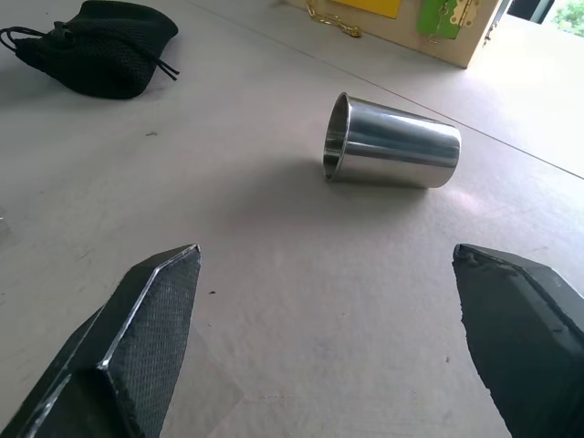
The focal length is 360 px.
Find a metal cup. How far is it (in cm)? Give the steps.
Position in the image: (378, 143)
Edges: (326, 134), (454, 170)
Span in pixels = √((454 − 326)² + (170 − 134)²) = 133 px
Actual span ≈ 9.3 cm
Distance = focal length × actual span / span in pixels = 360 × 9.3 / 133 = 25.2 cm
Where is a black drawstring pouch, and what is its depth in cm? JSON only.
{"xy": [102, 54], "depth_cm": 27.5}
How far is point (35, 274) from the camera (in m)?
0.182
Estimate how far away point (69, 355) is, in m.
0.058
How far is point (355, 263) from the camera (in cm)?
20.7
